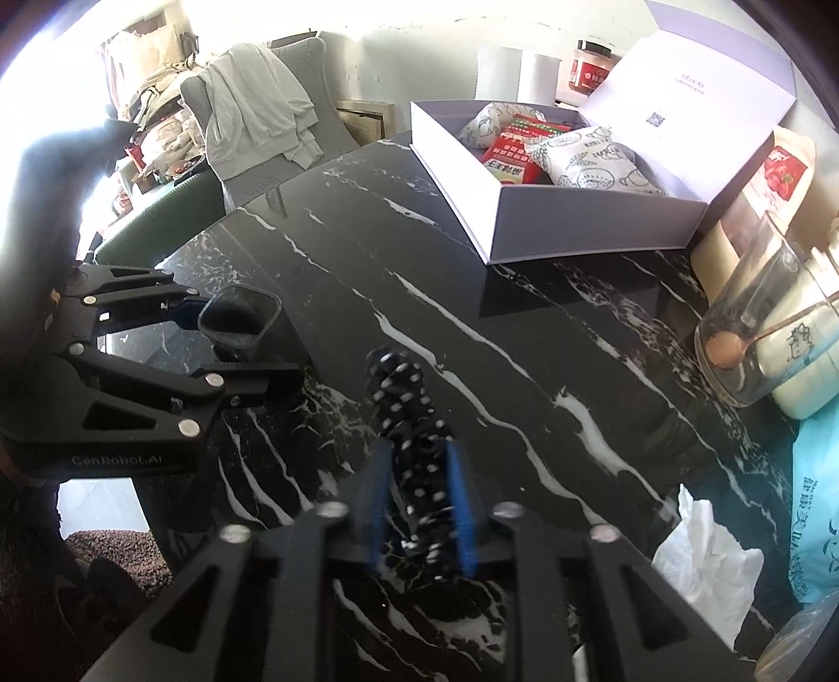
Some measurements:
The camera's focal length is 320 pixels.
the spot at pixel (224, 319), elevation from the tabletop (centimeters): 3.0
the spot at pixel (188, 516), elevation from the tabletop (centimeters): 0.0
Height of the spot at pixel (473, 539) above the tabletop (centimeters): 6.2
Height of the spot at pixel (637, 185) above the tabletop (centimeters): 6.3
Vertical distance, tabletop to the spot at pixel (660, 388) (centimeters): 0.0
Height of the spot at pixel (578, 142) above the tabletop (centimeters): 7.0
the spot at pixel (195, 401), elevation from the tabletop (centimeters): 5.6
